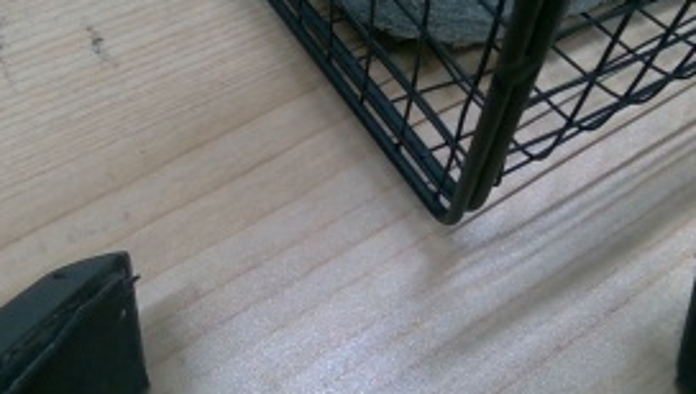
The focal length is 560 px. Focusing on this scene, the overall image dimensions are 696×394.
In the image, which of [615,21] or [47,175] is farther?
[615,21]

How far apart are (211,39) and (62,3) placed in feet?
0.137

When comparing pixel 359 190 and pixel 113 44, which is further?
pixel 113 44

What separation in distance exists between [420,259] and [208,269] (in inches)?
1.62

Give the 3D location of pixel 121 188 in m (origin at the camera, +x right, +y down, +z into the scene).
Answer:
(-0.047, -0.002, 0.117)

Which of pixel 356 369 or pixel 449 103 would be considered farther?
pixel 449 103

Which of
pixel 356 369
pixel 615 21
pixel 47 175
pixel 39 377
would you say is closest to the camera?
pixel 39 377

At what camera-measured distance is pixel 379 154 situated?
120mm

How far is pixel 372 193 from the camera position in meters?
0.115

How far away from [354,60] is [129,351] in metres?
0.079

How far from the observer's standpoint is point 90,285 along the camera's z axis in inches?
2.82

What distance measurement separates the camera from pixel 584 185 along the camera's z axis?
0.379 ft

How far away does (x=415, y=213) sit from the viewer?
113 mm

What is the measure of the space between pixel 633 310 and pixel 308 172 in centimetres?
6.9

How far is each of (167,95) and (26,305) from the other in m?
0.074

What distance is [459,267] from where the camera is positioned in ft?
0.349

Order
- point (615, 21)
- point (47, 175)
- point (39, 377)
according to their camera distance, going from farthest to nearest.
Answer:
point (615, 21)
point (47, 175)
point (39, 377)

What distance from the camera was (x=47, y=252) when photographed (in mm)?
109

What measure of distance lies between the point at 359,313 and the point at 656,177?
0.226 feet

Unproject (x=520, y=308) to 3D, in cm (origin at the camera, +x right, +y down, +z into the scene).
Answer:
(3.2, 2.1, 10.2)

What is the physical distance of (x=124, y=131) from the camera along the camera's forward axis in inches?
4.90

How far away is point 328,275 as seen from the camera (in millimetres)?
106

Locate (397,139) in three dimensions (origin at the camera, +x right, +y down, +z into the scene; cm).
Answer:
(1.1, -1.2, 11.9)
